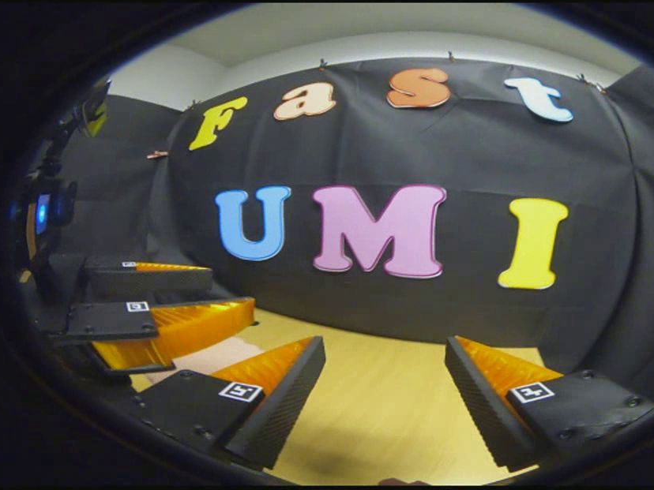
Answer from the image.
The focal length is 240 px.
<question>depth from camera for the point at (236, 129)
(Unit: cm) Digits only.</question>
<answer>78.7</answer>
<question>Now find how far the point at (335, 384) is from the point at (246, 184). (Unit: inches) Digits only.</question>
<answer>31.9</answer>
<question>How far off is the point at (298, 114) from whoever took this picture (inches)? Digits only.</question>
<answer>28.5</answer>
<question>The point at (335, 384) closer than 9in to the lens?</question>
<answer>No.</answer>
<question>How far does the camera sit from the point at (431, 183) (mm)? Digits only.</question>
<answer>555</answer>
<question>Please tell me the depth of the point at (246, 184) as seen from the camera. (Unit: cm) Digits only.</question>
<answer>84.5</answer>
